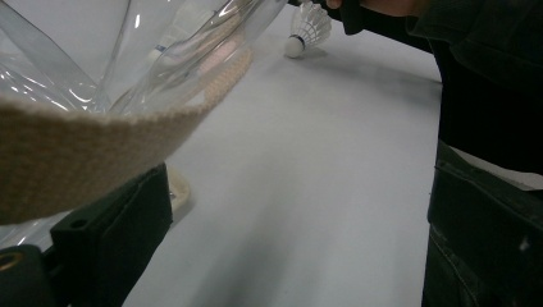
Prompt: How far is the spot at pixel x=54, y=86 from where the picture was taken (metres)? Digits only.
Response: 0.226

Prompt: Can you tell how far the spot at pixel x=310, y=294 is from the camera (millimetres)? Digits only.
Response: 145

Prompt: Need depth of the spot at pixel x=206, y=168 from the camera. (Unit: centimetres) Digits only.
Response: 19.5

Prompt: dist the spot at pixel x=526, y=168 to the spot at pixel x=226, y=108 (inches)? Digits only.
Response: 63.2

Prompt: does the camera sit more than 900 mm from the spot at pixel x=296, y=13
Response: no

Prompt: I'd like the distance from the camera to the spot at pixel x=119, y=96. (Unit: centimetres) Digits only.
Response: 23.5

